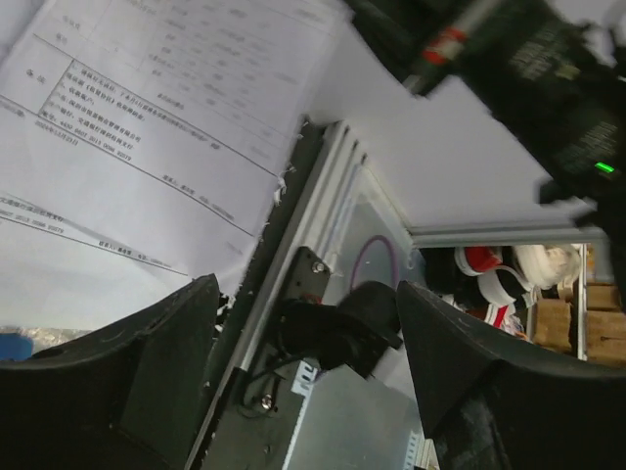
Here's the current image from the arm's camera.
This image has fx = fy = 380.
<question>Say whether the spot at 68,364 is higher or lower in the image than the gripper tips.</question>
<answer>lower</answer>
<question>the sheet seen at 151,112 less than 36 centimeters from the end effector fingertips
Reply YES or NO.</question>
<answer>YES</answer>
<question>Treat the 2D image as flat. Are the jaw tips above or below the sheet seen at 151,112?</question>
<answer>below</answer>
